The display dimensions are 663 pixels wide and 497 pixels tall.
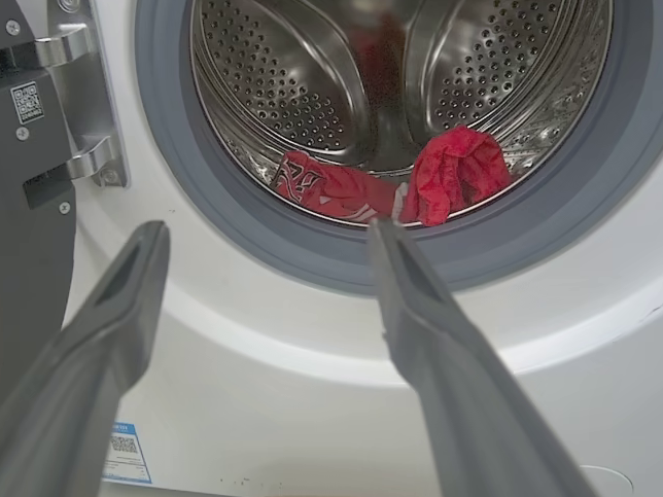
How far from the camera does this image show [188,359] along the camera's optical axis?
44.2 centimetres

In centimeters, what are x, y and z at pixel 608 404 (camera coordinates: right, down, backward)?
(22.4, 12.6, -44.5)

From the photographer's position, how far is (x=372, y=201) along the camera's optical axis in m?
0.589

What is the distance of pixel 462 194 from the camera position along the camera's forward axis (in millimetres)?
465

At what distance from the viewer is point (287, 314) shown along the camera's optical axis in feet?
1.425

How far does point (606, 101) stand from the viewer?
0.355 meters

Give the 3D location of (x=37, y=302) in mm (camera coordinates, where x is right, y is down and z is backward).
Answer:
(-186, 35, -308)

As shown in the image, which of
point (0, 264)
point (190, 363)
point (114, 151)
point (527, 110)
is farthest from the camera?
point (527, 110)

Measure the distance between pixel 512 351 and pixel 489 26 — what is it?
1.492 feet

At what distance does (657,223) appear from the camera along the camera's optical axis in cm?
36.8

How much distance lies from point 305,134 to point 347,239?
350mm

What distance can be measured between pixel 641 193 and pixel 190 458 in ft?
1.539

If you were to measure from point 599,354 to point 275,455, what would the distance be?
1.006ft

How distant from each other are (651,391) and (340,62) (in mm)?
511

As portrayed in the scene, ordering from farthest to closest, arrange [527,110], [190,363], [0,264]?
[527,110], [190,363], [0,264]

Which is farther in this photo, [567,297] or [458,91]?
[458,91]

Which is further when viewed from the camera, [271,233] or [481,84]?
[481,84]

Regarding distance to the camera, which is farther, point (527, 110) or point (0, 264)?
point (527, 110)

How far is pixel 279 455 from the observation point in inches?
20.38

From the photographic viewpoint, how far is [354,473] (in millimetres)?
526

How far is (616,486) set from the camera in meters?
0.511

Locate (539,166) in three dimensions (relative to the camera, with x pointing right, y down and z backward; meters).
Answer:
(0.166, -0.067, -0.422)

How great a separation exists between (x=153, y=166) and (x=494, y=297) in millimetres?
279
